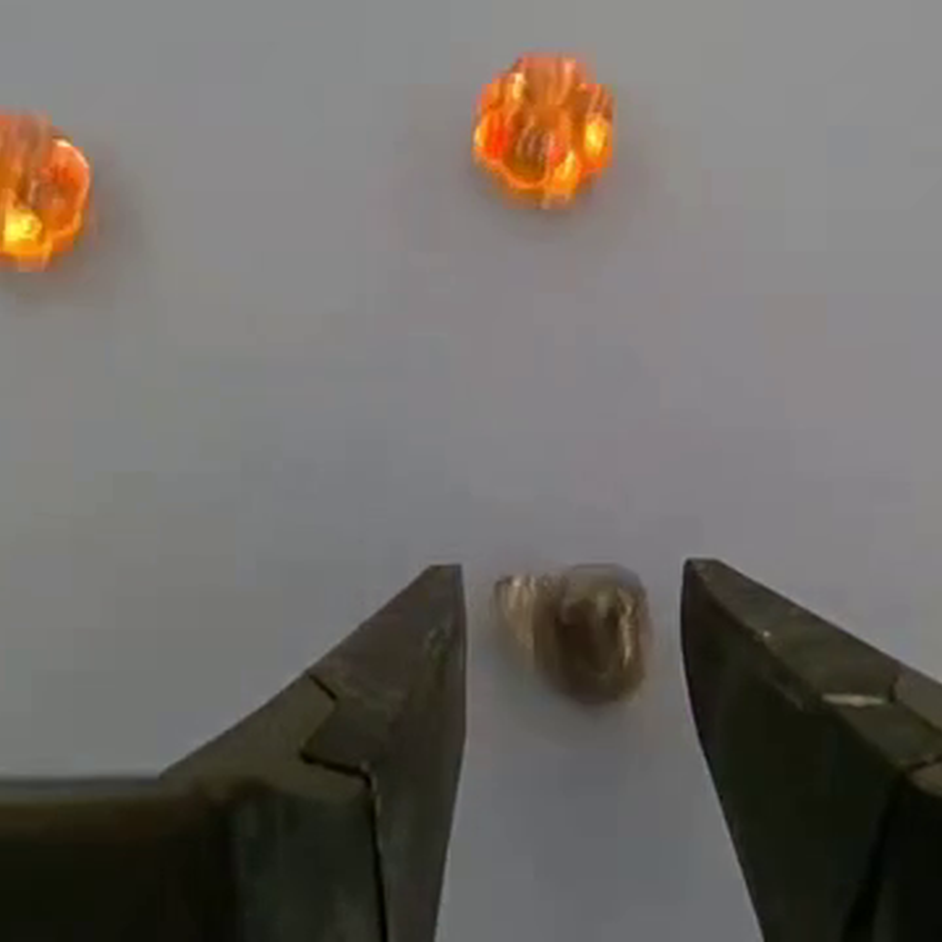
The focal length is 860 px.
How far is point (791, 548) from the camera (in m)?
0.138
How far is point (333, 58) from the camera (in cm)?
14.6
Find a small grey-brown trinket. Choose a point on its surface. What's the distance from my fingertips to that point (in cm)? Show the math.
Where the fingertips would meet: at (571, 611), depth ≈ 10.9 cm
Small grey-brown trinket: at (576, 629), depth ≈ 12.3 cm
Forward = object depth − fingertip depth = 12.3 − 10.9 = 1.4 cm
Right of the fingertips ≈ 0.2 cm
Down from the fingertips ≈ 0.5 cm
Total distance = √(forward² + right² + down²) = √(1.4² + 0.2² + 0.5²) = 1.5 cm
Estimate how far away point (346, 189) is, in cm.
14.2
